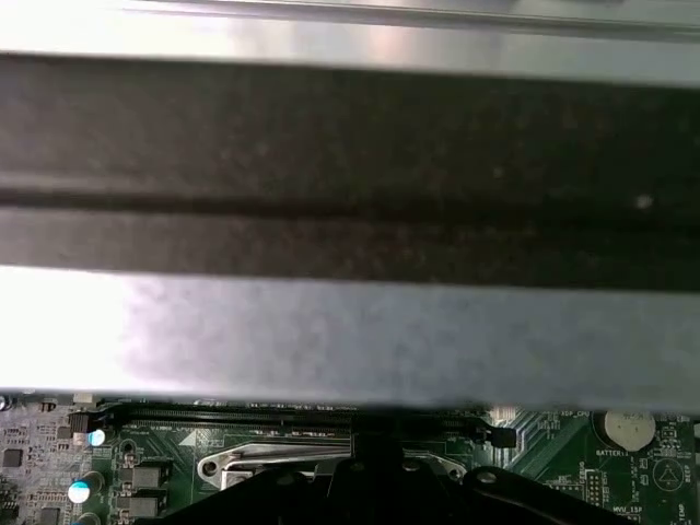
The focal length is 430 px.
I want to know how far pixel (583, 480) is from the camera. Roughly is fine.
Approx. 7 in.
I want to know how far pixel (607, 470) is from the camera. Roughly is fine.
Approx. 7 in.
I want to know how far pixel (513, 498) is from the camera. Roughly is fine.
Approx. 4 in.
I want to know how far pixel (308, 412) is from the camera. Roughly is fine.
Approx. 6 in.
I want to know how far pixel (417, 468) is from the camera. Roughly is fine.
Approx. 4 in.
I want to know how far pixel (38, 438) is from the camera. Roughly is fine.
Approx. 6 in.
